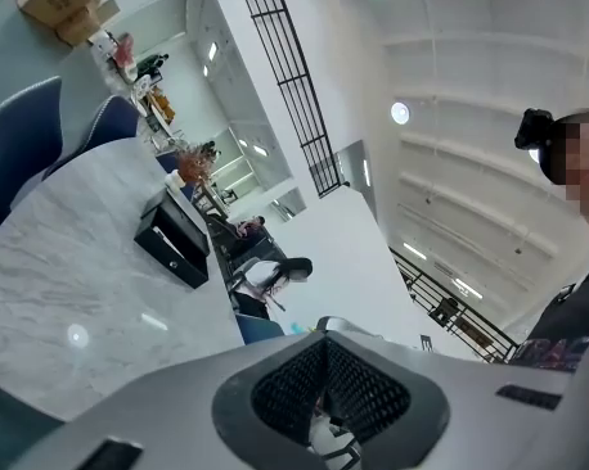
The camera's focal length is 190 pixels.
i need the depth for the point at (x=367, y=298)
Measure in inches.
Around 109 in.
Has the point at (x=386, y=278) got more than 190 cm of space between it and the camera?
Yep.
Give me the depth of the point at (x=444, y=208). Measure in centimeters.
Around 469 cm.
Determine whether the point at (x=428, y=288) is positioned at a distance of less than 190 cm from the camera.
Nope.
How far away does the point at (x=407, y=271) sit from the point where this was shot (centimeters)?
Around 472 cm.
